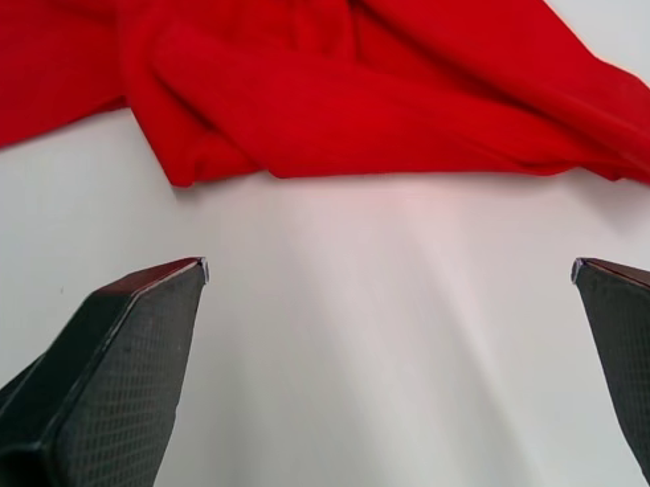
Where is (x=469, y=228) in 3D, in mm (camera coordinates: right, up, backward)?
(52, 6, -186)

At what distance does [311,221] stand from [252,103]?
5.8 centimetres

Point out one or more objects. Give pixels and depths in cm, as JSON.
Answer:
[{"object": "t-shirt", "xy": [338, 52], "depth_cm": 22.8}]

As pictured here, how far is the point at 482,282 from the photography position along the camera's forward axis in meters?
0.18

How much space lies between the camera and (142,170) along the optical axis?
22.4 cm

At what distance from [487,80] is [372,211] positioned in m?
0.07

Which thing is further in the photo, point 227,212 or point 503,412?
point 227,212

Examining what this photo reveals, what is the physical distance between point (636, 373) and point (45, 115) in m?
0.26

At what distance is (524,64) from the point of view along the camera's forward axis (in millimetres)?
202

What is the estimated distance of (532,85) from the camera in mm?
192

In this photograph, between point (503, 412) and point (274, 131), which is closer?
point (503, 412)

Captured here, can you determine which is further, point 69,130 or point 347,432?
point 69,130

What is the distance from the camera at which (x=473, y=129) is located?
0.646ft

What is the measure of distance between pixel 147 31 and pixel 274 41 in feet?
0.18

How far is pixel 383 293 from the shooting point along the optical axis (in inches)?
7.15

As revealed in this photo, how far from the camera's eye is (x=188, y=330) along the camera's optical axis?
0.321ft

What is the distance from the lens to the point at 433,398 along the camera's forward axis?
164 millimetres

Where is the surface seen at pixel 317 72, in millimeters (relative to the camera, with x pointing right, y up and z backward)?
(-3, 73, -219)
